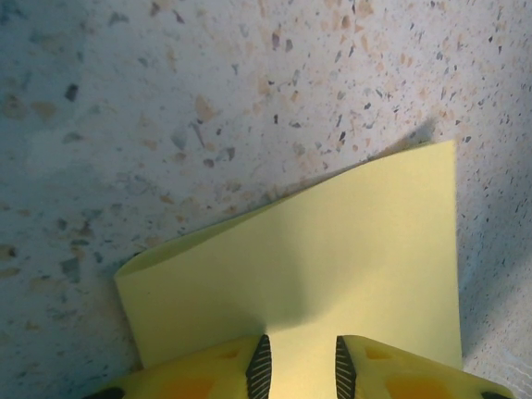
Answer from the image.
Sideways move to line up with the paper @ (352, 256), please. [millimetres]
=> That's 15 millimetres to the right.
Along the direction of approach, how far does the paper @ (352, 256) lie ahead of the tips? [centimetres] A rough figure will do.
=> I'd say 2 centimetres.
